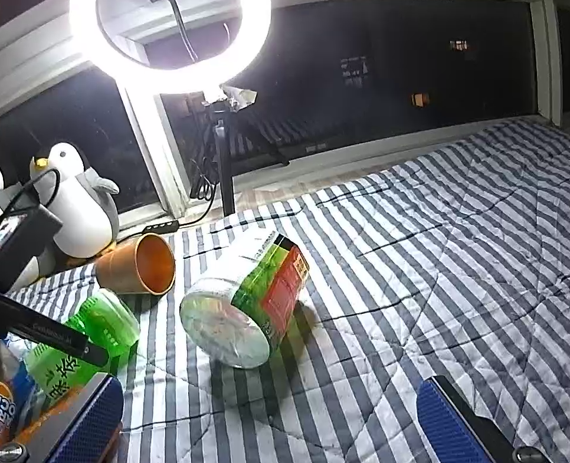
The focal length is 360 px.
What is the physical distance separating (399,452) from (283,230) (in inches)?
12.69

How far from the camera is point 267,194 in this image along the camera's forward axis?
59.4 cm

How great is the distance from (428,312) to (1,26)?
747 millimetres

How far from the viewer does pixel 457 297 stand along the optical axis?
303mm

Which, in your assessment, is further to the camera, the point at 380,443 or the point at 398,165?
the point at 398,165

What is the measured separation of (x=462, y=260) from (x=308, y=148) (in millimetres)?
404

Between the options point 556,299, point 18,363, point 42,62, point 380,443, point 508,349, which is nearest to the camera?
point 380,443

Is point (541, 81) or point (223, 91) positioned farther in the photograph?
point (541, 81)

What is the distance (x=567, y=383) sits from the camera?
0.194 metres

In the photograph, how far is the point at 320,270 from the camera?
0.385 meters

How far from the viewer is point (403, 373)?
0.827 ft

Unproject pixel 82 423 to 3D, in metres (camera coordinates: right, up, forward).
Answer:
(-0.056, -0.051, 0.079)

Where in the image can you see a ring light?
(169, 2)

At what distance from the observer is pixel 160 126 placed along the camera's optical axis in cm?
57.0

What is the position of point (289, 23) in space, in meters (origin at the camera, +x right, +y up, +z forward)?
(0.011, 0.364, 0.561)

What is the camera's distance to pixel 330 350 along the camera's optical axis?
0.945ft

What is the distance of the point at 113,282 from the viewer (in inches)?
15.66

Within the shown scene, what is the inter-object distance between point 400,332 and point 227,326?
0.142 metres
